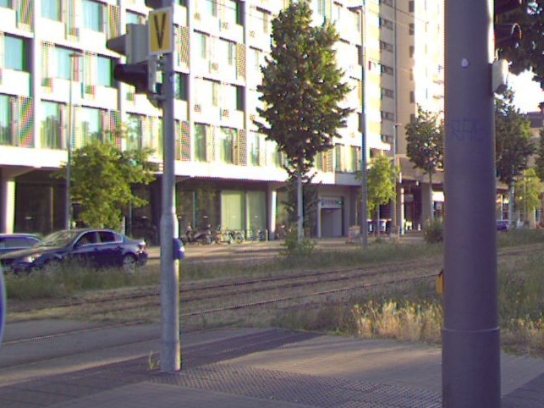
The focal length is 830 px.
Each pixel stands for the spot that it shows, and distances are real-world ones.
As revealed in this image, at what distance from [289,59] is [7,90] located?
22.9 m

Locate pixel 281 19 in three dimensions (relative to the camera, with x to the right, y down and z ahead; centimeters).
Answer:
(35, -541, 2572)

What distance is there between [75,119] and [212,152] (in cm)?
1144

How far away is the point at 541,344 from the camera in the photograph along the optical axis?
8.85m

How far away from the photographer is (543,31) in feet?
34.9

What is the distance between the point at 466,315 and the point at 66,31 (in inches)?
1690

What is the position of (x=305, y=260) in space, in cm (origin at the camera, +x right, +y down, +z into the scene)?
(97, 147, 2285)

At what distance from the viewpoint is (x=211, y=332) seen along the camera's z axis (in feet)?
32.8

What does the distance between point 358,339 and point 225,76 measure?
4872 cm

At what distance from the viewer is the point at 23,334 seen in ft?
34.5

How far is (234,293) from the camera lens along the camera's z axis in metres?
15.1

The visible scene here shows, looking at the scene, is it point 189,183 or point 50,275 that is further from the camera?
point 189,183

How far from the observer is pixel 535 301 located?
11.0m

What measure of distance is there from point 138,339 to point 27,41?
37.1m

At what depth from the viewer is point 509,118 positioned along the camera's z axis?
136ft

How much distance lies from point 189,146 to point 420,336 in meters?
45.1

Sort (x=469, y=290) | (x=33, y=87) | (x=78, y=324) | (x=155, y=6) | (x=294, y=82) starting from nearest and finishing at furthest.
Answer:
(x=469, y=290)
(x=155, y=6)
(x=78, y=324)
(x=294, y=82)
(x=33, y=87)

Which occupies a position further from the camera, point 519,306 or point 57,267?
point 57,267

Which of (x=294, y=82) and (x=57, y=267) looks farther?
(x=294, y=82)

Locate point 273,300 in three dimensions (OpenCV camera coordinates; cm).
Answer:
(7, 147, 1342)

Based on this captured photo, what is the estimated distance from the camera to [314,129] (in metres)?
25.3

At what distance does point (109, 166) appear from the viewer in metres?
37.1

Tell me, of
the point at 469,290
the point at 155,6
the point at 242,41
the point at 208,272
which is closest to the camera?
the point at 469,290
